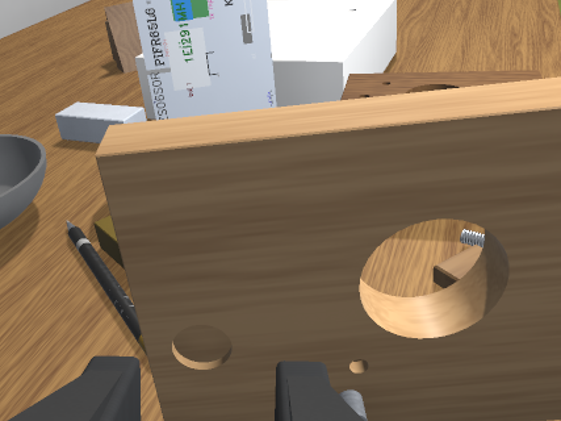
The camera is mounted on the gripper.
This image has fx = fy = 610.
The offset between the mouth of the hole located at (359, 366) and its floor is 5 millimetres.
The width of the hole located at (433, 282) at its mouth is 47 millimetres.
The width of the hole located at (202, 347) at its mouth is 20 millimetres.
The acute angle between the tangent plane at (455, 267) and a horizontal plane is 1 degree.
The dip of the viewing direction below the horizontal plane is 31 degrees.
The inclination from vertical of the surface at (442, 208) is 0 degrees.
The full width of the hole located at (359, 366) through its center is 7 millimetres.
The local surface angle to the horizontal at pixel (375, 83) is 0 degrees.
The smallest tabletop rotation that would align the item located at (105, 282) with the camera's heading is 30 degrees.
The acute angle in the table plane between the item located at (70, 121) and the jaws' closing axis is 24 degrees.
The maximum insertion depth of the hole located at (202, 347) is 3 millimetres.
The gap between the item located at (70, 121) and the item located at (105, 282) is 116 millimetres.
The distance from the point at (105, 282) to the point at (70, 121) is 223 millimetres.
